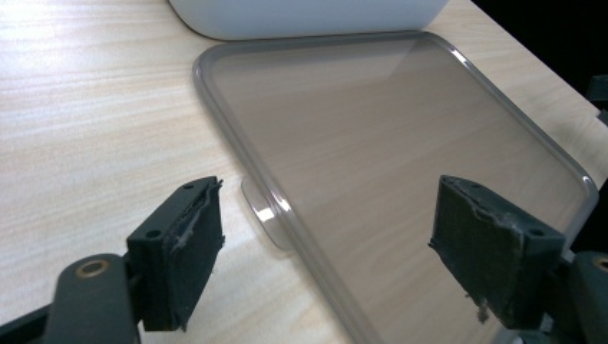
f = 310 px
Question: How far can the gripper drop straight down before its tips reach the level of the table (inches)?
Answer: 2.0

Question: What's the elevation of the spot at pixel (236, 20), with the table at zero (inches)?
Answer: 0.9

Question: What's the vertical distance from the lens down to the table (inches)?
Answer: 5.4

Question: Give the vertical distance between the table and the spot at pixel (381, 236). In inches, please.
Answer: 0.0

